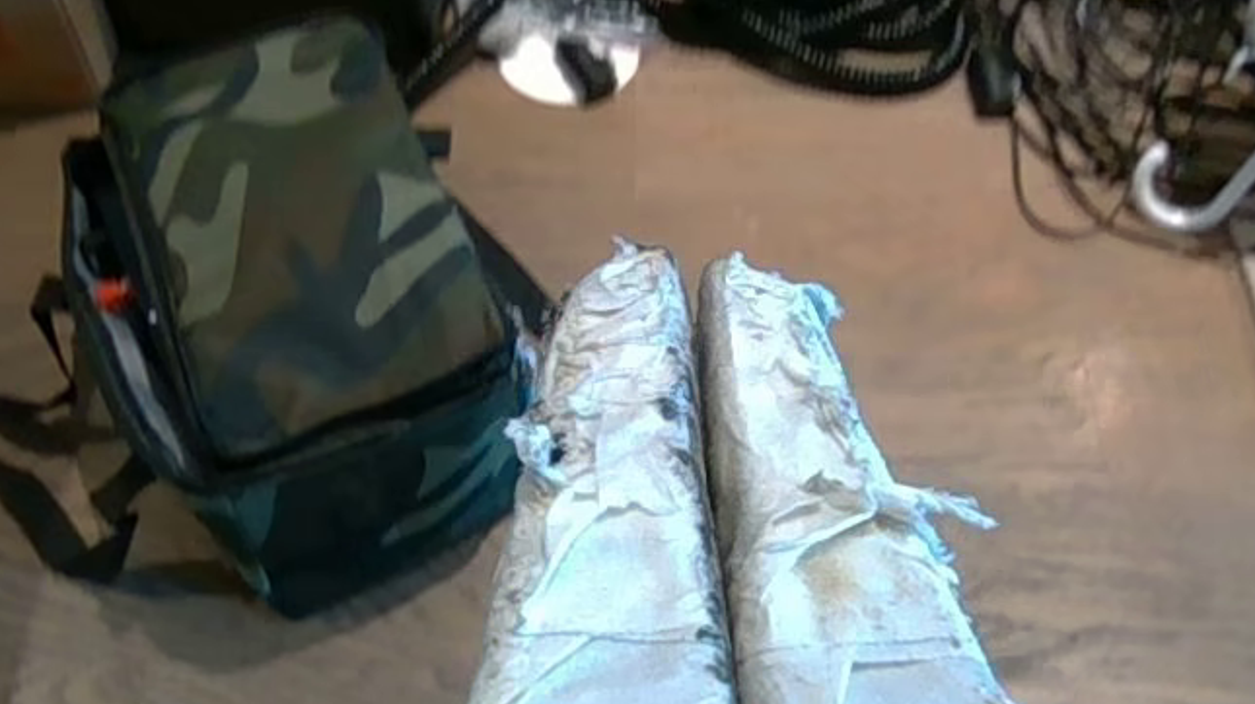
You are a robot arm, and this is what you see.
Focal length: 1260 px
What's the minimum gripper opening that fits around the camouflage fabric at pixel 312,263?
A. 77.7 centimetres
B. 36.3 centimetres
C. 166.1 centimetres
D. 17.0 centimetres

D

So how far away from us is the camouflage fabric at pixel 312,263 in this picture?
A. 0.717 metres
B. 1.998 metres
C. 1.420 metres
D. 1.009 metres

A

